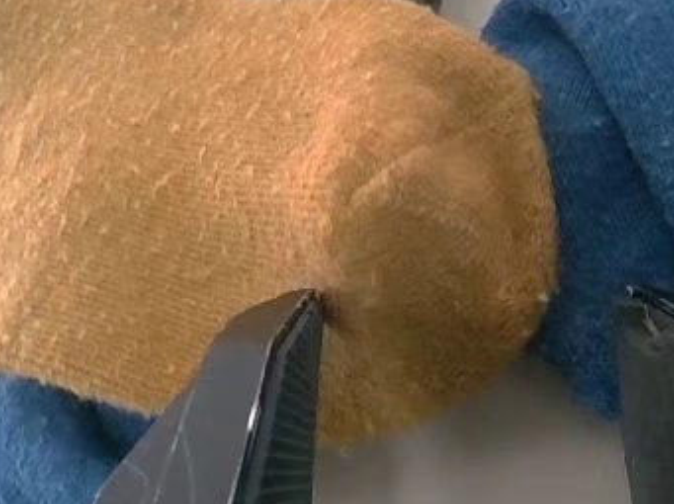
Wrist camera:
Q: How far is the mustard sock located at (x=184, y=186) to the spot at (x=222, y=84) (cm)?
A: Somewhere around 1.7 cm.
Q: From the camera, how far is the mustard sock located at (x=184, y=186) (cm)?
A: I'd estimate 11.3 cm.
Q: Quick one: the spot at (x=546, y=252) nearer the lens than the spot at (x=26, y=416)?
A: Yes.
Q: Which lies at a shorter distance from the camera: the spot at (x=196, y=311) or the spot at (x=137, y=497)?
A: Pretty sure it's the spot at (x=137, y=497).
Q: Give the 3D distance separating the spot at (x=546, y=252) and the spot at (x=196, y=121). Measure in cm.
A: Approximately 5.4 cm.
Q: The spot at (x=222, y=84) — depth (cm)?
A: Close to 11.8 cm.
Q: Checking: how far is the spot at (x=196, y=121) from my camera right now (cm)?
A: Approximately 11.7 cm.
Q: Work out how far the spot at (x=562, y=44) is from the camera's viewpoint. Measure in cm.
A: 11.1 cm, roughly.
